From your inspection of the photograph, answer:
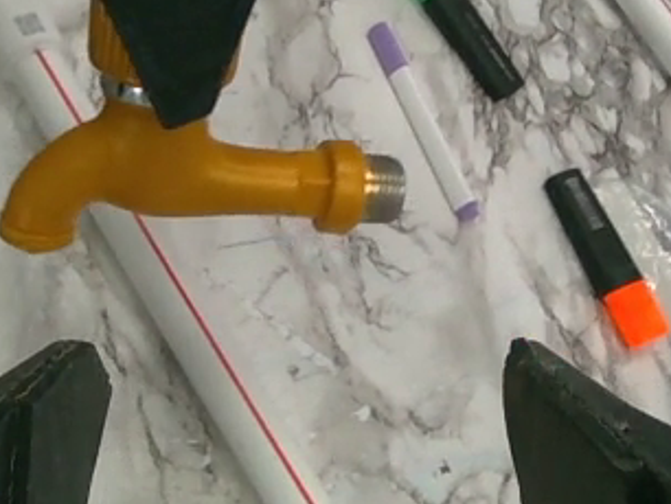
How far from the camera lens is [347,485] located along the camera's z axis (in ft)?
1.253

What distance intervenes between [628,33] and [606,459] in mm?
532

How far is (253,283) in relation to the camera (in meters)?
0.403

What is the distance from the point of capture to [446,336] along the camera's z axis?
1.408 feet

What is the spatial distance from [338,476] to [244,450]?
0.170ft

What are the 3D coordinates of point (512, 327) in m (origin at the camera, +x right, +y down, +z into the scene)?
(0.091, 0.039, 0.445)

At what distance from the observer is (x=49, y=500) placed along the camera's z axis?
0.120 meters

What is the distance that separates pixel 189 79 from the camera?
0.195 meters

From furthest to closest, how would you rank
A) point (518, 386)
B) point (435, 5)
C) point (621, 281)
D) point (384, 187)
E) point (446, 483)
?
1. point (435, 5)
2. point (621, 281)
3. point (446, 483)
4. point (384, 187)
5. point (518, 386)

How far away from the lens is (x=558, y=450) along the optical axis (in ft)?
0.370

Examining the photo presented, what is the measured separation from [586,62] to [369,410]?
0.922 feet

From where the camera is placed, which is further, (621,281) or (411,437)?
(621,281)

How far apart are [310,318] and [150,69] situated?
0.230 meters

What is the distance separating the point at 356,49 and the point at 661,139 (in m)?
0.208

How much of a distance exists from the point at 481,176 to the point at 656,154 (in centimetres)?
13.3

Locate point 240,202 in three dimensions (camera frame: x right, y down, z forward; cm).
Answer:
(-2.6, -1.3, 23.2)

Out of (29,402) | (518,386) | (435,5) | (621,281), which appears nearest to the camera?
(29,402)

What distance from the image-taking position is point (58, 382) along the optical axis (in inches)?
4.89

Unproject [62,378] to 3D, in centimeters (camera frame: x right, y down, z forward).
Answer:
(-4.0, 1.8, 12.5)

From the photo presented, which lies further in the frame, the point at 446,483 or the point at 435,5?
the point at 435,5

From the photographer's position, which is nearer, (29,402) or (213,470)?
(29,402)

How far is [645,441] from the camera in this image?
96mm

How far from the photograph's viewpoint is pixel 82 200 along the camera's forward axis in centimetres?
22.2
